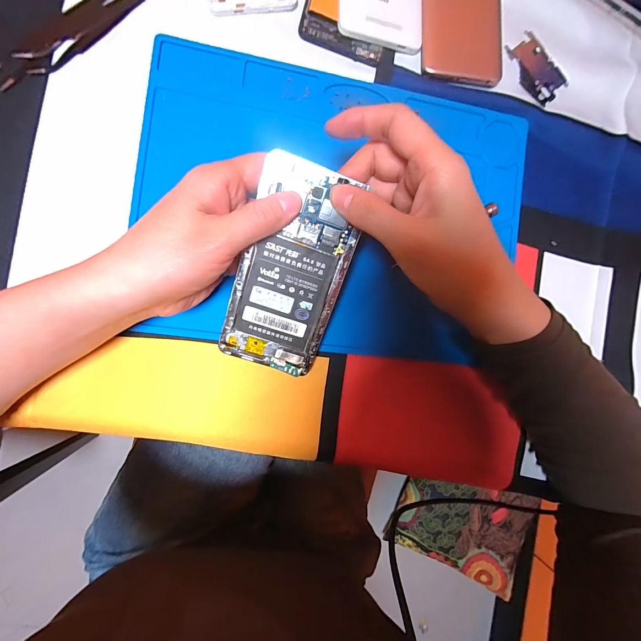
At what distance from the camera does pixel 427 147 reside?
0.552 feet

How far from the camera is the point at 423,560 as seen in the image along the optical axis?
114.6cm

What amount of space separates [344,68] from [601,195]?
0.878 feet

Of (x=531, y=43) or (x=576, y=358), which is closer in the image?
(x=576, y=358)

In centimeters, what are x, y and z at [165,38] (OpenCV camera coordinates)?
(-11.9, -21.7, 24.1)

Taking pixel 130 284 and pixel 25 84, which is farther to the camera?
pixel 25 84

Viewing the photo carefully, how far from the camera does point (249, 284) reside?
0.218m

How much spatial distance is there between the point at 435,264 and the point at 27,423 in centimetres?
30.3

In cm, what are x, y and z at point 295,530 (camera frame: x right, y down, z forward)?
(-3.1, 25.8, 38.5)

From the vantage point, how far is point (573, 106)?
0.296 meters

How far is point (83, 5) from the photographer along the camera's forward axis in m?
0.236

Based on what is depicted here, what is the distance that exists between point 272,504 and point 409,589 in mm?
1131

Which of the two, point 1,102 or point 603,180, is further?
point 603,180

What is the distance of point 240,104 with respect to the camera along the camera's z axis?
252mm

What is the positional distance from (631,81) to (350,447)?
433mm

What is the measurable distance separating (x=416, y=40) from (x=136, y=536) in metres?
0.570

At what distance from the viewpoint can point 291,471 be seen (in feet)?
1.326

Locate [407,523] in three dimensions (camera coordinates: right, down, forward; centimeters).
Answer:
(26.5, 62.1, 95.7)

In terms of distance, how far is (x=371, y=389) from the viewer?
0.265 metres

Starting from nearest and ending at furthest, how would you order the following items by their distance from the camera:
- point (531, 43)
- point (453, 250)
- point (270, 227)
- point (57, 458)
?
point (453, 250) < point (270, 227) < point (531, 43) < point (57, 458)

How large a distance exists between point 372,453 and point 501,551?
40.92 inches

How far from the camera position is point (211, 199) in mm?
175

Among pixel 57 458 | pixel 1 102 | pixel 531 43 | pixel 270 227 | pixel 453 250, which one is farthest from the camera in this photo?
pixel 57 458
